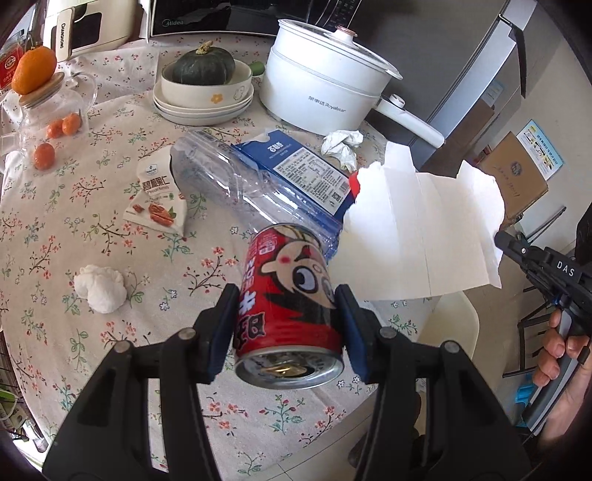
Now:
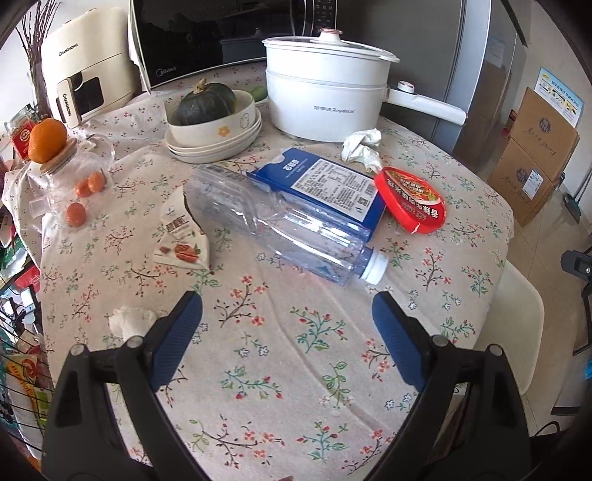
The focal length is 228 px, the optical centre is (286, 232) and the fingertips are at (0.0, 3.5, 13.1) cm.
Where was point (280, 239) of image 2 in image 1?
[257, 217]
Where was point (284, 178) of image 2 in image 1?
[268, 159]
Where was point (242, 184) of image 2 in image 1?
[231, 157]
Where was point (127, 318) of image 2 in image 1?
[97, 279]
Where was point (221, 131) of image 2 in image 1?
[215, 98]
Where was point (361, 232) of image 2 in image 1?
[331, 224]
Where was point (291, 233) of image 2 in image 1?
[269, 213]
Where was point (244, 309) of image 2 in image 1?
[214, 280]
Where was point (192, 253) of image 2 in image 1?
[167, 216]
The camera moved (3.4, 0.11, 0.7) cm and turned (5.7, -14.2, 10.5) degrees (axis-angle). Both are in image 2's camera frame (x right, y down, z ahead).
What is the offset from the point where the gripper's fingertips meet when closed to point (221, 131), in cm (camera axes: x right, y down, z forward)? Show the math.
Same point in image 1: (215, 98)
Lens distortion: too large to triangulate
Estimated depth ≈ 29.8 cm
Right of the camera ≈ -9.3 cm
Down from the camera ≈ -14.7 cm
From the fingertips = (right, down, depth) - fingertips = (-9.3, -14.7, 29.8) - (0.0, 3.5, 13.1) = (-9.3, -18.2, 16.7) cm
Between the fingers? no
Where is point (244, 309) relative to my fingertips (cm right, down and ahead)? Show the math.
Same point in image 1: (214, 280)
Lens distortion: small
Corrected for the turn = (214, 280) rotated by (-5.7, 14.2, -10.5) degrees = (283, 309)
Disparity in x = 283 - 244 = 39 px
Pixels from centre = 283 - 286 = -3 px
Depth = (focal length × move right - pixels from centre × move ahead) / disparity = (228 × 3.4 - (-3) × 0.7) / 39 = (775.2 - (-2.1)) / 39 = 777.3 / 39 = 19.9 cm
Right of the camera ≈ -3.9 cm
Down from the camera ≈ 7.1 cm
From the fingertips = (right, down, depth) - fingertips = (-3.9, 7.1, 19.9) - (0.0, 3.5, 13.1) = (-3.9, 3.6, 6.8) cm
Between the fingers? no
